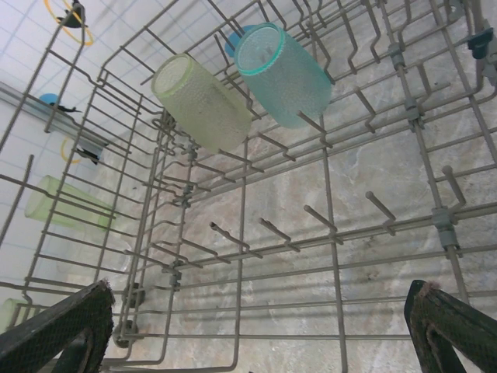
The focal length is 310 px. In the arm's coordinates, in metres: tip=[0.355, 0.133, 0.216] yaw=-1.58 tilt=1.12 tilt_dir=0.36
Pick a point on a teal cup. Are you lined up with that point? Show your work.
Teal cup: at (283, 74)
Going straight down, the gripper lands at: (417, 340)
Offset right in the image ≈ -0.033 m
Offset up in the image ≈ 0.217 m
Image right, in the arm's axes = (cos(yaw), sin(yaw)) = (cos(-1.58), sin(-1.58)) = (-0.009, -1.000)
Image up, in the arm's axes = (-sin(yaw), cos(yaw)) = (1.000, -0.009)
Move = offset right * image right + offset up * image up = -0.033 * (-0.009, -1.000) + 0.217 * (1.000, -0.009) = (0.217, 0.031) m
New position = tip + move = (0.355, 0.133) + (0.217, 0.031) = (0.572, 0.164) m
Length of the move = sqrt(0.217^2 + 0.031^2) = 0.219 m
Lined up (within 0.02 m)? 0.219 >= 0.02, so no
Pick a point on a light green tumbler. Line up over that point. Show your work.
Light green tumbler: at (201, 102)
Going straight down, the gripper lands at: (417, 340)
Offset right in the image ≈ -0.130 m
Offset up in the image ≈ 0.231 m
Image right, in the arm's axes = (cos(yaw), sin(yaw)) = (cos(-1.58), sin(-1.58)) = (-0.009, -1.000)
Image up, in the arm's axes = (-sin(yaw), cos(yaw)) = (1.000, -0.009)
Move = offset right * image right + offset up * image up = -0.130 * (-0.009, -1.000) + 0.231 * (1.000, -0.009) = (0.232, 0.128) m
New position = tip + move = (0.355, 0.133) + (0.232, 0.128) = (0.587, 0.261) m
Length of the move = sqrt(0.232^2 + 0.128^2) = 0.265 m
Lined up already (within 0.02 m)? 0.265 >= 0.02, so no
